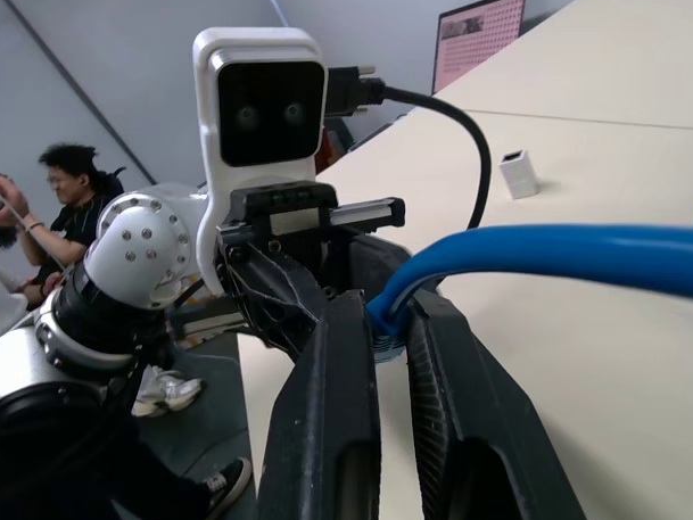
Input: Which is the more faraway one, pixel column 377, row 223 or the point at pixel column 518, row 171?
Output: the point at pixel column 518, row 171
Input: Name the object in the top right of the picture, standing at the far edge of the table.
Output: A screen with a pinkish display
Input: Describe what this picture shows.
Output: A black robotic gripper holds a blue cable over a pale table, with a white and black robot arm, a small white block and a seated person in the background.
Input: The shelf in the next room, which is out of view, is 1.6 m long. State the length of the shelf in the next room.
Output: The shelf in the next room is 1.6 m long.
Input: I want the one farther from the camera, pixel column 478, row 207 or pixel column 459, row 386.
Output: pixel column 478, row 207
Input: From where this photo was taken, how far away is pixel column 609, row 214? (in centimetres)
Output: 28.9 centimetres
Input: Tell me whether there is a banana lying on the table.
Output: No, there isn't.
